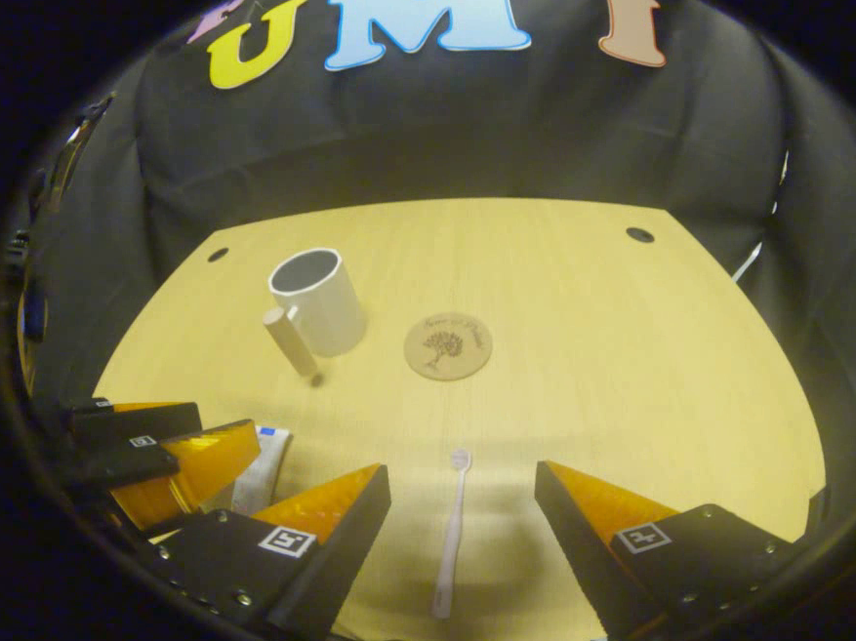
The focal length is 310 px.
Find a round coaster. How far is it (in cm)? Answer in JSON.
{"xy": [450, 337], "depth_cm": 34.3}
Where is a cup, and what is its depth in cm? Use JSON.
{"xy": [311, 288], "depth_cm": 25.8}
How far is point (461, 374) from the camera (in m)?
0.31
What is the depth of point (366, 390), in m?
0.29
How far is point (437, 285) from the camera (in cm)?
41.0
